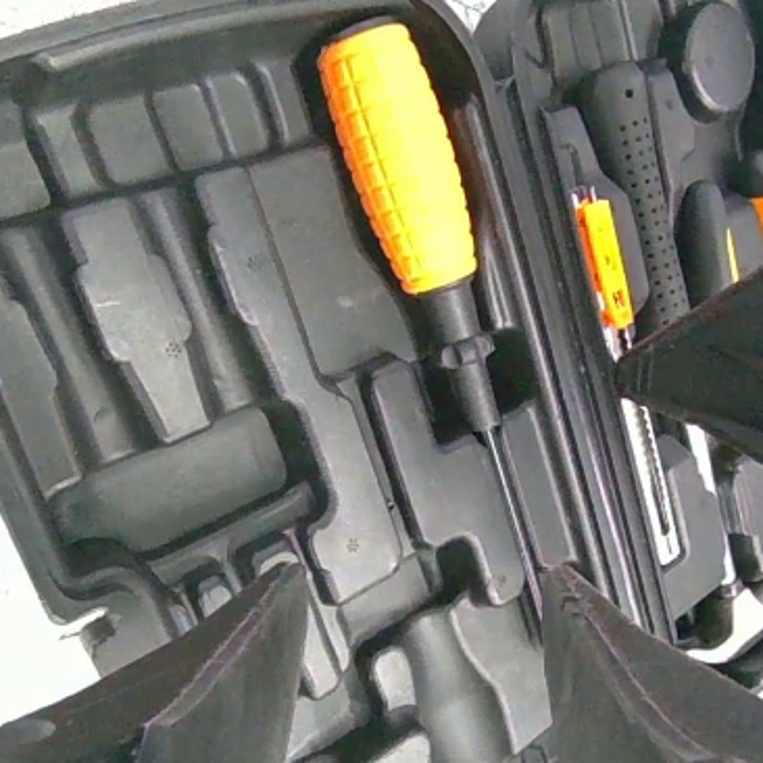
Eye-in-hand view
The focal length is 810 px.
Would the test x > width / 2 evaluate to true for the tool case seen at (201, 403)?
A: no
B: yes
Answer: A
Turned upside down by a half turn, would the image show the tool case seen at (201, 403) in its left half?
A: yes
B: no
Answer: B
